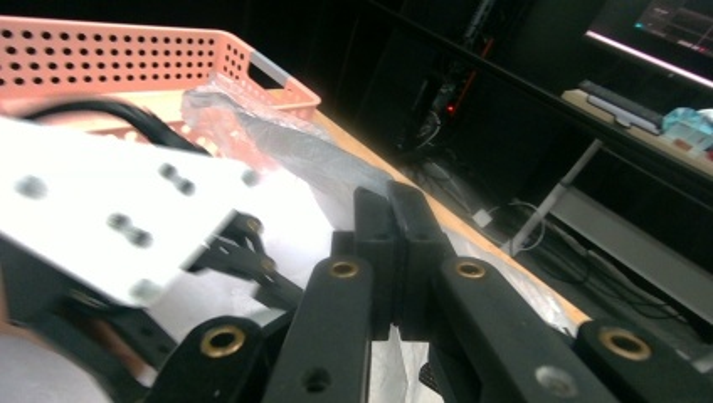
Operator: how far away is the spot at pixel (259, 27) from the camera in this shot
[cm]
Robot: 130.8 cm
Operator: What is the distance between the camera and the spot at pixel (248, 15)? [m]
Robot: 1.277 m
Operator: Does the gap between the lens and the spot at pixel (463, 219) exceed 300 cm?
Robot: No
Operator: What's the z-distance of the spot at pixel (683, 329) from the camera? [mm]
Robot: 1568 mm
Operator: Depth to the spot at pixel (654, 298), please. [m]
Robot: 1.673 m
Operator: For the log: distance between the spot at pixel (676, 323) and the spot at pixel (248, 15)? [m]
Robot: 2.180 m
